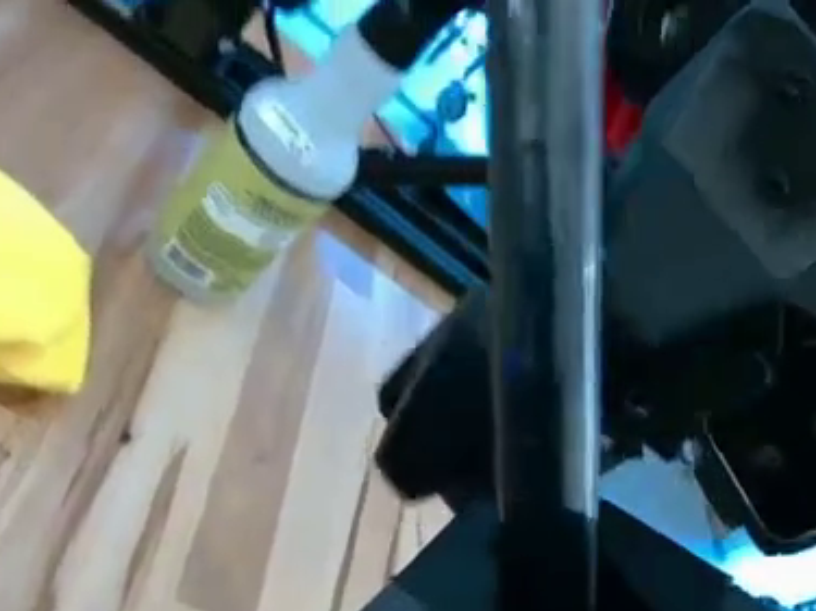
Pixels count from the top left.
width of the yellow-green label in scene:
2.4 inches
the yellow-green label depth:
14.7 inches
